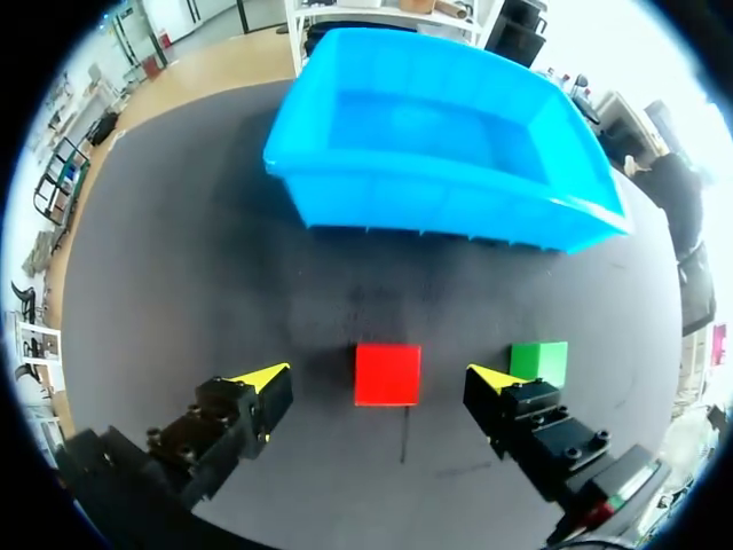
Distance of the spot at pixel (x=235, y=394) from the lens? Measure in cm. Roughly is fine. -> I'd estimate 6 cm.
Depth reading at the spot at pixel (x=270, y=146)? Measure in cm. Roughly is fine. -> It's roughly 8 cm from the lens.
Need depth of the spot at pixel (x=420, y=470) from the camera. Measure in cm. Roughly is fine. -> Roughly 12 cm.
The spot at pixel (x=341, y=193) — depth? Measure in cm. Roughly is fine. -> Depth: 11 cm.
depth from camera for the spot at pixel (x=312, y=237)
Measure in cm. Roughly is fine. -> I'd estimate 15 cm.
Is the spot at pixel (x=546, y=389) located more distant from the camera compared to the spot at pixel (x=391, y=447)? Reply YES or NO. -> NO
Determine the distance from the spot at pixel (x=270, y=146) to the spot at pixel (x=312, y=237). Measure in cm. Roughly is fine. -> Close to 7 cm.
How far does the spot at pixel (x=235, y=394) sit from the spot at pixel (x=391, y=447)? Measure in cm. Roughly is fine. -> Roughly 10 cm.
